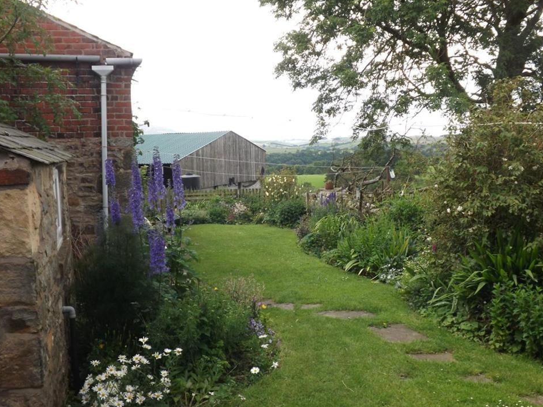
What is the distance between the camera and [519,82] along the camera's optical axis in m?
5.99

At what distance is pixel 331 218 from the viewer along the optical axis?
10.5m

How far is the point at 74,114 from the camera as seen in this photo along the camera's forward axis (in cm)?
625

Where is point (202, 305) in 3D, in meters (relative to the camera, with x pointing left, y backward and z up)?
(0.66, -4.34, -0.97)

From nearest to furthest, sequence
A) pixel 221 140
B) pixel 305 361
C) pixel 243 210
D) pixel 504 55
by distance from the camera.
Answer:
1. pixel 305 361
2. pixel 504 55
3. pixel 243 210
4. pixel 221 140

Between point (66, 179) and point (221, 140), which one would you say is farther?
point (221, 140)

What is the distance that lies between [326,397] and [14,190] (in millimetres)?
2907

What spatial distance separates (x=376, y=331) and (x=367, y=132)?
9125mm

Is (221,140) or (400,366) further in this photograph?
(221,140)

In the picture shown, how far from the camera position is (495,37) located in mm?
12004

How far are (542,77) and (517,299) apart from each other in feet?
33.3

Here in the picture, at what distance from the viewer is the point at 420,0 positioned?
36.4 feet

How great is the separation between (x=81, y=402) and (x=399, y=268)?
5680 mm

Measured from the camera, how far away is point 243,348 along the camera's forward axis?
4480 millimetres

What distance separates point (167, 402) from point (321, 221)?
763 centimetres

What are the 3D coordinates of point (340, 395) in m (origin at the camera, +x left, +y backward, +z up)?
(-0.59, -3.92, -1.66)

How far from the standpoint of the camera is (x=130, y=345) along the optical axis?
411cm

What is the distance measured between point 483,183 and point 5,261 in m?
4.93

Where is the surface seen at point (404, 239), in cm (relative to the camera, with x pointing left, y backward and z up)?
(-235, -805, -64)

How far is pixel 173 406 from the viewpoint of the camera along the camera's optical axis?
142 inches

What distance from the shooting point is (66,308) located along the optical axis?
3.69 meters

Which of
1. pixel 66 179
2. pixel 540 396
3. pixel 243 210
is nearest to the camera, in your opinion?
pixel 540 396
